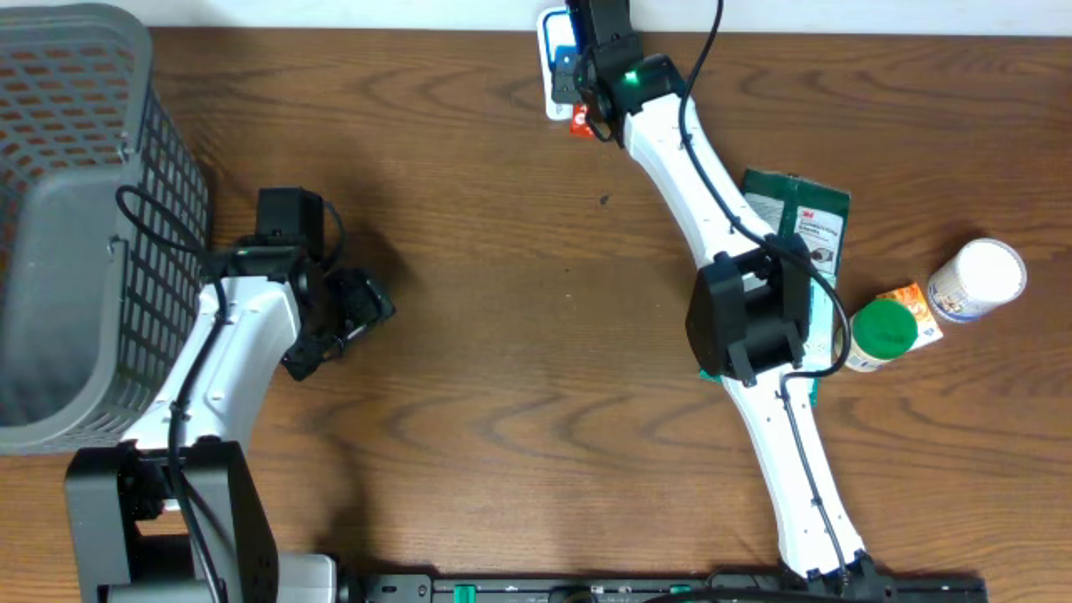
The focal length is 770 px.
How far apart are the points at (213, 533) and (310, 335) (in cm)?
32.0
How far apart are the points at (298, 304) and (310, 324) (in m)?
0.089
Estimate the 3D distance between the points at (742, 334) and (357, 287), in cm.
38.6
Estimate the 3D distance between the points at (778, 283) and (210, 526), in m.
0.496
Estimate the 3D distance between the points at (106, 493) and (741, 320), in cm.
47.2
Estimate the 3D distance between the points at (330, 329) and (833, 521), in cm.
50.0
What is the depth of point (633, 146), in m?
0.728
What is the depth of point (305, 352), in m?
0.776
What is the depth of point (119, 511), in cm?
42.3
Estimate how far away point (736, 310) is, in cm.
63.1
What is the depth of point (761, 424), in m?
0.677
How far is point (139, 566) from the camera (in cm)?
44.1
